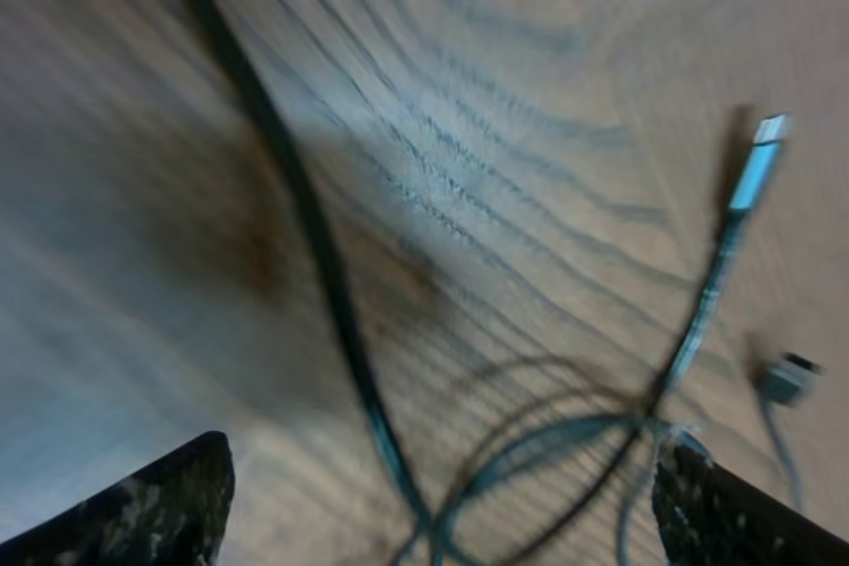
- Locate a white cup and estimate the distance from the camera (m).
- The camera can't see the white cup from here.
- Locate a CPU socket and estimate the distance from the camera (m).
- No CPU socket in view, so I can't say.
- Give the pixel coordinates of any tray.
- I can't see the tray here.
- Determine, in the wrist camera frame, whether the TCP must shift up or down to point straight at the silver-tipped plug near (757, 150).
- As shown by the wrist cam, the gripper reaches the silver-tipped plug near (757, 150) in aim by moving up.
